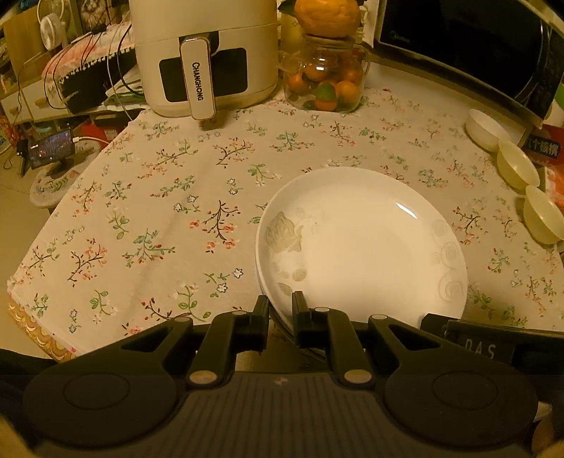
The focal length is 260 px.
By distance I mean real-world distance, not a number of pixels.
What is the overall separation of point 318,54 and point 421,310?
0.37 metres

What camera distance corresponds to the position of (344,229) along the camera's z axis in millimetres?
215

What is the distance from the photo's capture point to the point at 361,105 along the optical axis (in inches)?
15.89

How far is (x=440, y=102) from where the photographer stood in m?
0.45

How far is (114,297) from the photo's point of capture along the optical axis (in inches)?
7.93

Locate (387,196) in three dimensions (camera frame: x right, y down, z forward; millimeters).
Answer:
(97, -38, 218)

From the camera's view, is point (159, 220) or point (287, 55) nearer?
point (159, 220)

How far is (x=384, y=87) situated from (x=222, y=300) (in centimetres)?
54.6

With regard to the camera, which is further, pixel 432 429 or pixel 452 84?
pixel 452 84

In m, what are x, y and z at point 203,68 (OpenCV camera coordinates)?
(-0.092, -0.206, 0.258)

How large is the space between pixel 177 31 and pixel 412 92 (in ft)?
1.59

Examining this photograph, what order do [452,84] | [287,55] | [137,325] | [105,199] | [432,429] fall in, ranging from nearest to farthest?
[432,429] → [137,325] → [105,199] → [287,55] → [452,84]

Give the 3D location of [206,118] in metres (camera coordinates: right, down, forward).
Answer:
(-0.099, -0.162, 0.318)

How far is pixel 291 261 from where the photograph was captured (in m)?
0.19

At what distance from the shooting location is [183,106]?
34.7cm

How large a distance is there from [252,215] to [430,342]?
0.21 metres

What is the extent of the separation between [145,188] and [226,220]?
11.7cm

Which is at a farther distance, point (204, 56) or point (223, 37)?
point (223, 37)

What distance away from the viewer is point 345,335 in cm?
8.0

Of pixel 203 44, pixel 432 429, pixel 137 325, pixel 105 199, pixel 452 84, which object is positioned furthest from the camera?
pixel 452 84

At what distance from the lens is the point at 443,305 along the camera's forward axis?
0.17m

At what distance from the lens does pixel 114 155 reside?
0.32m
